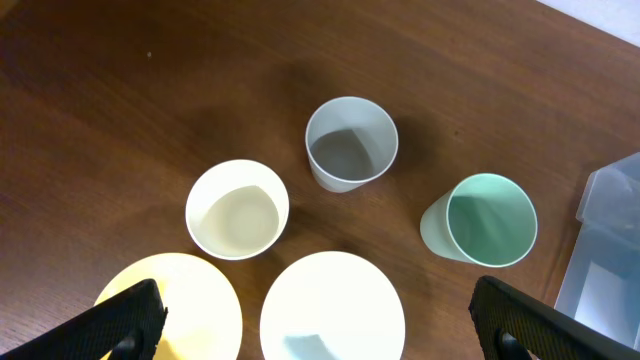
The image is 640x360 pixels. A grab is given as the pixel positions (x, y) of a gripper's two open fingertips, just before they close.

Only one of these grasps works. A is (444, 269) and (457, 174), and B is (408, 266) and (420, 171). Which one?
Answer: A

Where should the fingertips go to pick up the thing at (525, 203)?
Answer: [[455, 176], [491, 274]]

